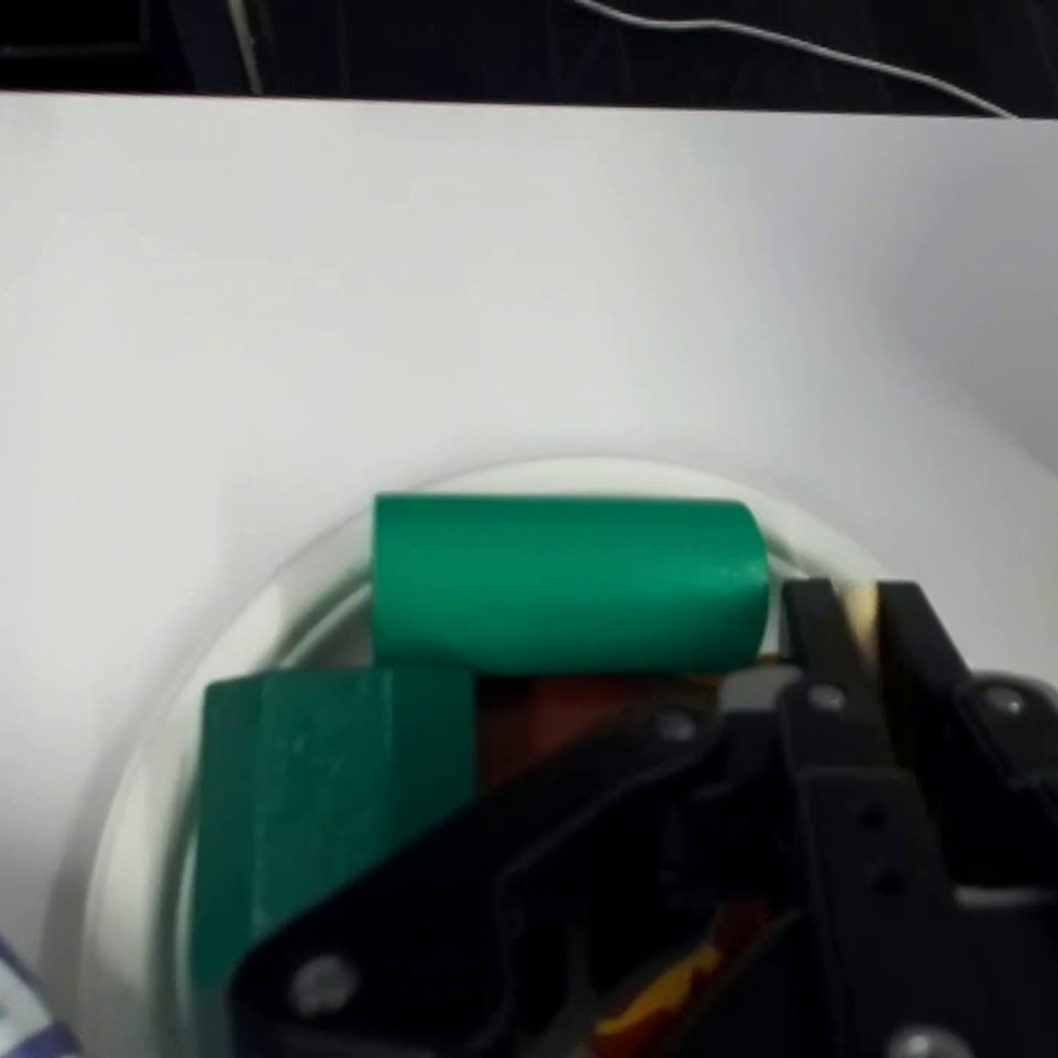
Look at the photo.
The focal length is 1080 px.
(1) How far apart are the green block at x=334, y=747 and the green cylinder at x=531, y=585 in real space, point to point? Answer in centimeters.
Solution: 3.7 centimeters
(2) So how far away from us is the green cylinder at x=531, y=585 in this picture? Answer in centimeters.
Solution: 16.4 centimeters
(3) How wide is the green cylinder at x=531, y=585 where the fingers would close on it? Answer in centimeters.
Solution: 2.8 centimeters
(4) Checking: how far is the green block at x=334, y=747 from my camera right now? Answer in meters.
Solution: 0.147 meters
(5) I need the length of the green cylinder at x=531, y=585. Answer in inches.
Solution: 2.4 inches
